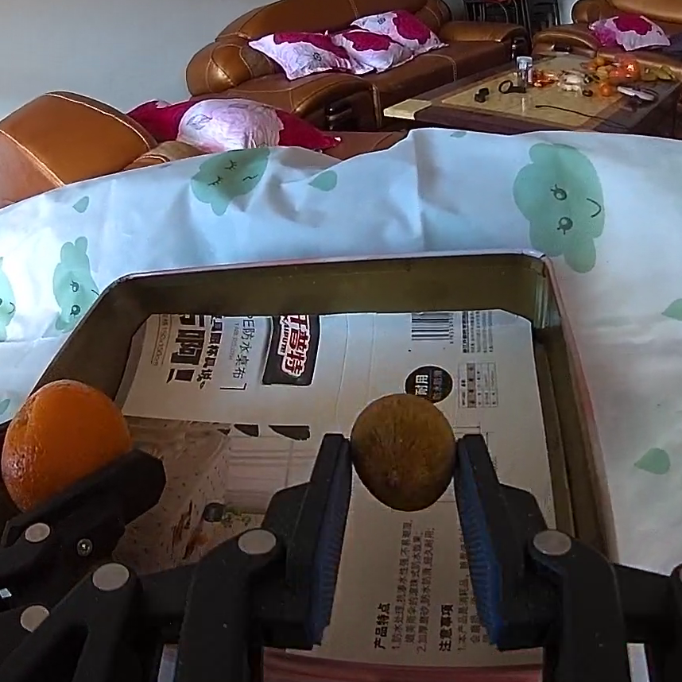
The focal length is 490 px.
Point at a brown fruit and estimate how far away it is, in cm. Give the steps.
Position in the image: (403, 441)
Edges: (402, 393), (402, 510)
Span in pixels = 510 - 393 = 117 px
Physical span ≈ 2.9 cm
Depth = focal length * physical span / span in pixels = 490 * 2.9 / 117 = 12.1 cm
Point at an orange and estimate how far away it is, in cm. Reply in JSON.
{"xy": [67, 430], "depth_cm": 11.4}
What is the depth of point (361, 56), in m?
2.25
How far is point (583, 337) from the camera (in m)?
0.21
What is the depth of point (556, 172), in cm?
21.8
